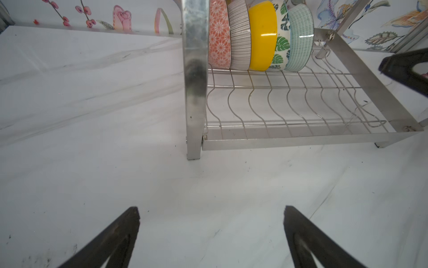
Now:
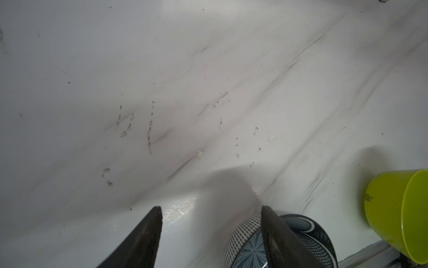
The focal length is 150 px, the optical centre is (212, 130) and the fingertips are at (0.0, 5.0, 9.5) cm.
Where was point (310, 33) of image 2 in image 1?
[315, 196]
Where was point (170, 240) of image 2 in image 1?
out of view
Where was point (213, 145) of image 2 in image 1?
out of view
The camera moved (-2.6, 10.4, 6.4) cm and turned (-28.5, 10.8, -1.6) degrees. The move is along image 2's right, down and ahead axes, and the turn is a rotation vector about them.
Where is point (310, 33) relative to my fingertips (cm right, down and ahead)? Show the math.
In image 1: (315, 196)
Lens distortion: small, but non-square pixels can throw off triangulation
Depth ≈ 21.2 cm
Right of the camera ≈ 14.0 cm
Down from the camera ≈ -12.9 cm
From the fingertips = (right, down, depth) − fingertips = (14.0, -12.9, 21.2) − (0.0, 5.0, 9.5) = (14.0, -17.9, 11.7) cm
Is that point where the fingertips would close? no
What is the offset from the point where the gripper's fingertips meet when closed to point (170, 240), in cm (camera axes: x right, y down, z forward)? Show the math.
In image 1: out of view, so can't triangulate
Depth ≈ 14.6 cm
Right of the camera ≈ -4.1 cm
Down from the camera ≈ 10.0 cm
From the fingertips = (right, down, depth) − fingertips = (-4.1, 10.0, 14.6) − (0.0, 5.0, 9.5) = (-4.1, 5.0, 5.1) cm
Is that point where the fingertips would close? no
